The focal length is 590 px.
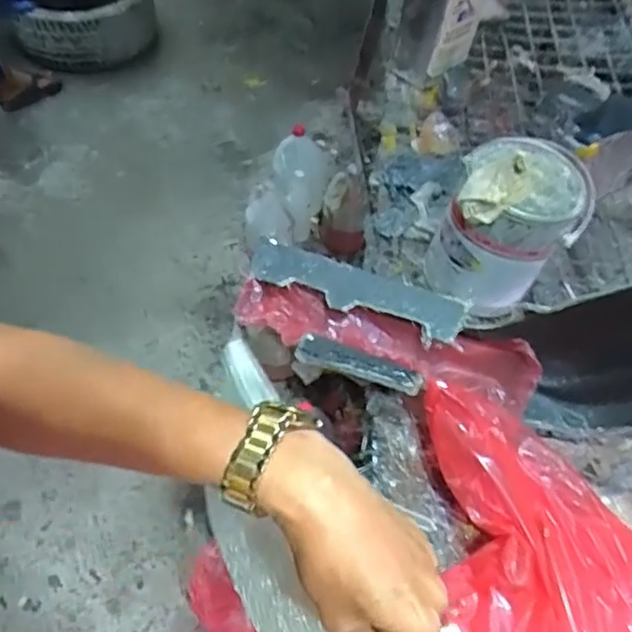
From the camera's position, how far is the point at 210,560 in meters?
1.005

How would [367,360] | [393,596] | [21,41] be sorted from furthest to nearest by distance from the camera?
[21,41], [367,360], [393,596]

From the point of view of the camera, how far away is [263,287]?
80.7 centimetres

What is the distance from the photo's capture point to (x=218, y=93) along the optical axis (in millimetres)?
2339

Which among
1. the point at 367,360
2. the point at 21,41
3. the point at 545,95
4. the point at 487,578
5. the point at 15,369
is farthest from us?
the point at 21,41

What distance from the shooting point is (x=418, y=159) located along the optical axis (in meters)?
1.076

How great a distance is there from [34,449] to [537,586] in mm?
513

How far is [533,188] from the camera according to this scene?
0.755m

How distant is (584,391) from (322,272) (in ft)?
1.167

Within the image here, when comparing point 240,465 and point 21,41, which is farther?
point 21,41

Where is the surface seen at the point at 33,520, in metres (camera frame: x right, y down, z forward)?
(-0.657, 0.475, 1.373)

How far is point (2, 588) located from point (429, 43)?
1.460 meters

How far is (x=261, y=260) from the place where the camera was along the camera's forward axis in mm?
825

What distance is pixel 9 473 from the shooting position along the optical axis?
1.406 metres

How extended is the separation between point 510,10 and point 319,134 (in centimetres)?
90.3

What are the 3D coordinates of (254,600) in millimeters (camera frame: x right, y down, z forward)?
(-45, 211, 437)

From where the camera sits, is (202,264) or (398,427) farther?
(202,264)

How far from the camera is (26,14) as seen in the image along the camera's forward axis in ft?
7.131

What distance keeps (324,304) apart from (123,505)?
0.892 metres

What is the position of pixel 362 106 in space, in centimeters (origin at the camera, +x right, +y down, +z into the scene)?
(17.3, -78.3, 221.4)

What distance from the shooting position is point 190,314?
5.927ft

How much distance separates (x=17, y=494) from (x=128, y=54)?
1.822 m

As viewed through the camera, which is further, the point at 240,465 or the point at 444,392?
the point at 444,392
